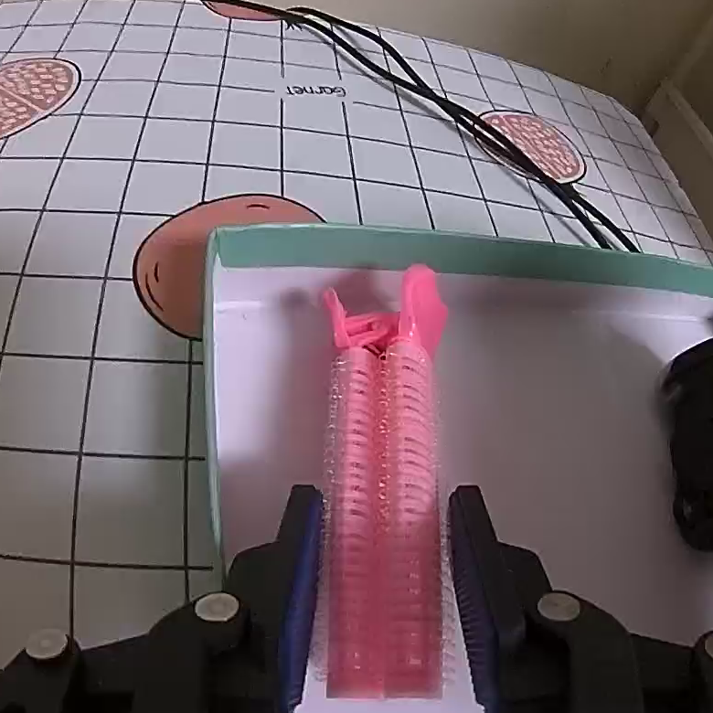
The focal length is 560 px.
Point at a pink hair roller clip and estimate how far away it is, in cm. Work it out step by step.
Pixel: (383, 390)
Opposite edges: (327, 482), (437, 482)
Span in pixels = 437 - 327 = 110 px
True span ≈ 2.4 cm
Distance = focal length × true span / span in pixels = 560 × 2.4 / 110 = 12.2 cm
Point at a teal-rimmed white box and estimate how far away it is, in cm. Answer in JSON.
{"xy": [474, 258], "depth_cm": 17.5}
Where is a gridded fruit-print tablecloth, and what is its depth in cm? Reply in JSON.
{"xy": [17, 281], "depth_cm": 15.1}
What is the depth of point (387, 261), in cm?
16.7
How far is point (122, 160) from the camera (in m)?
0.19
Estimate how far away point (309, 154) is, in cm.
21.8
